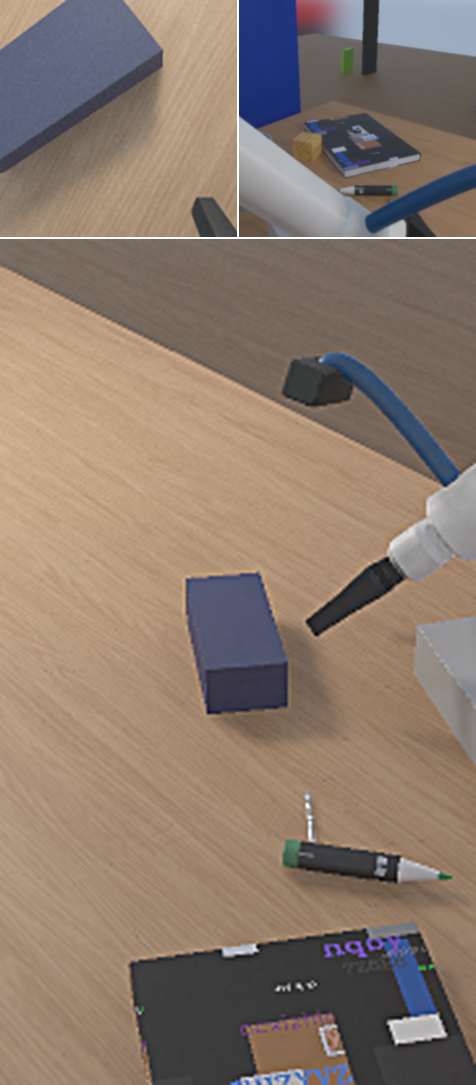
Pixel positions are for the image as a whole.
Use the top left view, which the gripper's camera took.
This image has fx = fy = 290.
1. Say the depth of the block at (49, 79). Reply in plain English.
The depth is 13.8cm.
2. Say the depth of the spot at pixel (87, 179). Reply in plain English.
The depth is 16.8cm.
3. Say the depth of the spot at pixel (103, 150). Reply in plain English.
The depth is 16.8cm.
4. Say the depth of the spot at pixel (20, 62). Reply in plain English.
The depth is 14.1cm.
5. Say the depth of the spot at pixel (183, 185). Reply in plain English.
The depth is 16.1cm.
6. Say the depth of the spot at pixel (57, 145). Reply in plain English.
The depth is 17.1cm.
7. Find the real distance, not the image one, between the spot at pixel (183, 185) and the block at (49, 79). Reply in plain English.
Roughly 8.8cm.
